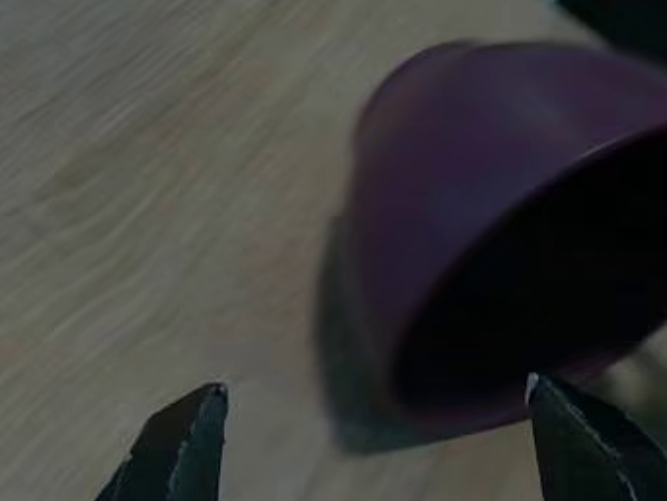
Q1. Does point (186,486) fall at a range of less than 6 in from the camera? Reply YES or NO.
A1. YES

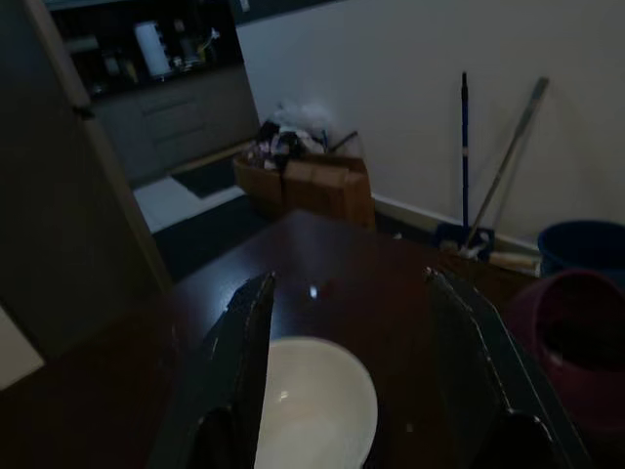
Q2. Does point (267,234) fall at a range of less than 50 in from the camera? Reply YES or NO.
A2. YES

